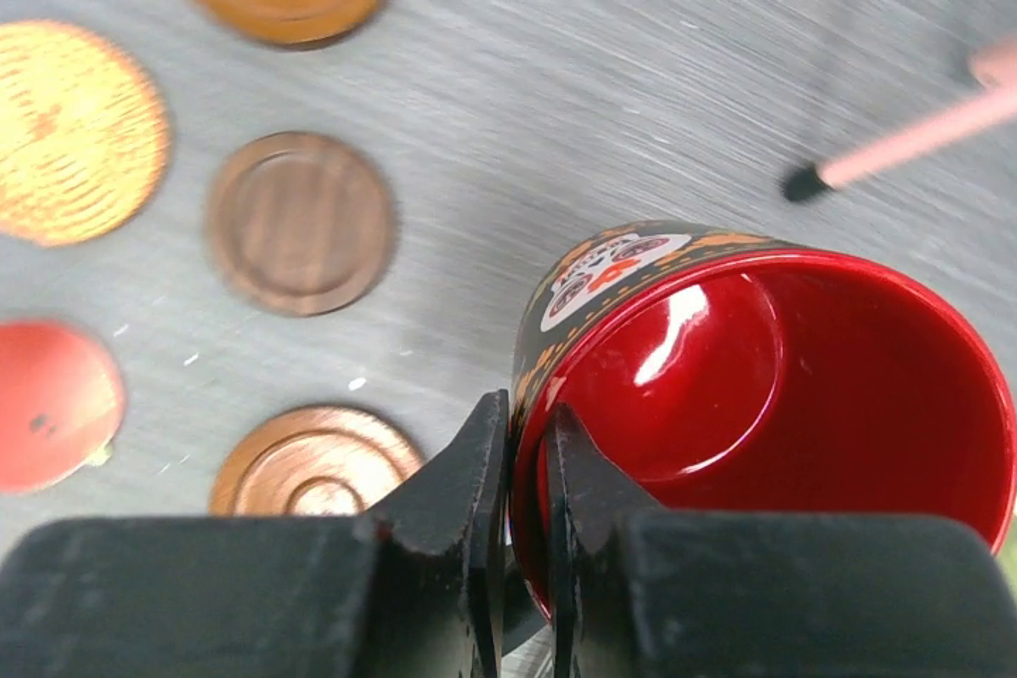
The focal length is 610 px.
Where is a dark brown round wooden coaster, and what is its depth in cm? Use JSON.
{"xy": [300, 211], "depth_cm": 29.8}
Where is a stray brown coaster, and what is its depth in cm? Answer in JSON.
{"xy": [325, 458], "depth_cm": 30.4}
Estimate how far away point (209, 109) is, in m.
0.29
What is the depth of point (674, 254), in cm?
13.0
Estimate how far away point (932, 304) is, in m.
0.12
